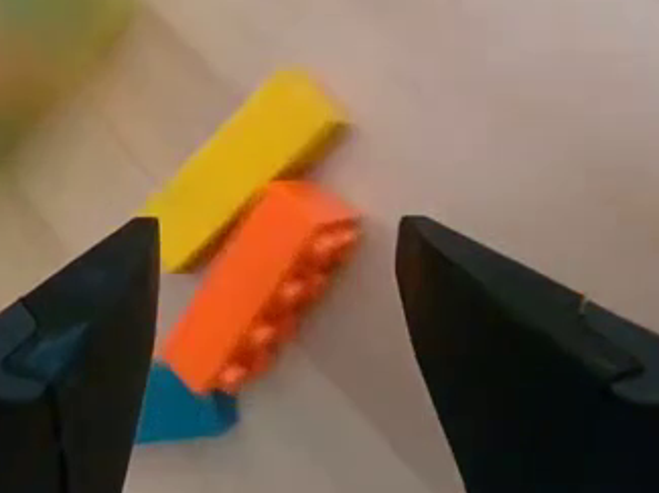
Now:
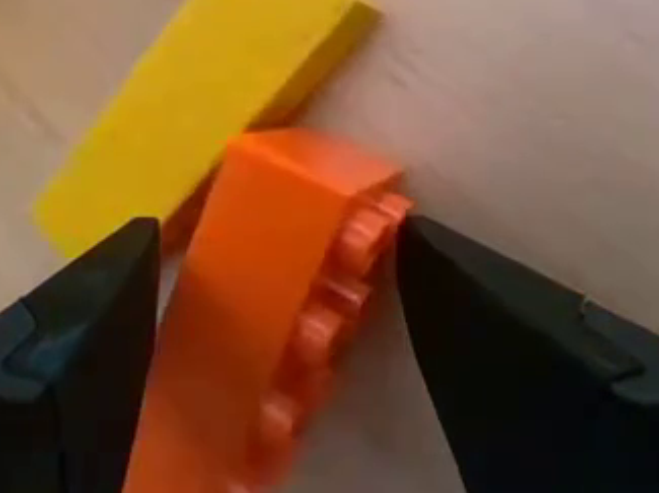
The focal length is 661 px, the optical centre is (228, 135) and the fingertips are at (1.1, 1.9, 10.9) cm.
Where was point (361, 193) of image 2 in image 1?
[326, 222]
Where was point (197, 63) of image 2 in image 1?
[243, 146]
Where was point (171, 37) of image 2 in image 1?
[231, 128]
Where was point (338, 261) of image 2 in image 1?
[308, 258]
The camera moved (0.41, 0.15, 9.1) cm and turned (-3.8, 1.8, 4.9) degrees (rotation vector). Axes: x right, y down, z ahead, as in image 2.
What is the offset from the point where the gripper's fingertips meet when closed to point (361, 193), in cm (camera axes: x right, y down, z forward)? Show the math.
Same point in image 1: (326, 222)
Lens distortion: small
Corrected for the turn = (326, 222) rotated by (3.8, -1.8, -4.9) degrees = (309, 170)
Shift in x = 309 - 361 = -52 px
Pixels from centre = 309 - 228 = 81 px
Depth = (focal length · move right - pixels from centre · move ahead) / shift = (661 · 0.41 - 81 · 9.1) / (-52) = (271.01 - 737.1) / (-52) = -466.09 / (-52) = 9.0 cm
Right of the camera = (x - centre x) · depth / focal length = (361 - 228) · 9.0 / 661 = 1.8 cm
Down from the camera = (y - centre y) · depth / focal length = (193 - 135) · 9.0 / 661 = 0.8 cm
Offset = (right, down, depth) - fingertips = (1.8, 0.8, 9.0) - (1.1, 1.9, 10.9) = (0.7, -1.1, -1.9) cm
Between the fingers? maybe
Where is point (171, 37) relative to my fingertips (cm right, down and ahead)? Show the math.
Same point in image 1: (231, 128)
Lens distortion: small
Corrected for the turn = (231, 128) rotated by (3.8, -1.8, -4.9) degrees = (208, 85)
Shift in y = 85 - 37 = 48 px
Pixels from centre = 85 - 135 = -50 px
Depth = (focal length · move down - pixels from centre · move ahead) / shift = (661 · 0.15 - (-50) · 9.1) / 48 = (99.15 - (-455)) / 48 = 554.15 / 48 = 11.5 cm
Right of the camera = (x - centre x) · depth / focal length = (171 - 228) · 11.5 / 661 = -1.0 cm
Down from the camera = (y - centre y) · depth / focal length = (37 - 135) · 11.5 / 661 = -1.7 cm
Offset = (right, down, depth) - fingertips = (-1.0, -1.7, 11.5) - (1.1, 1.9, 10.9) = (-2.1, -3.6, 0.6) cm
Between the fingers? no
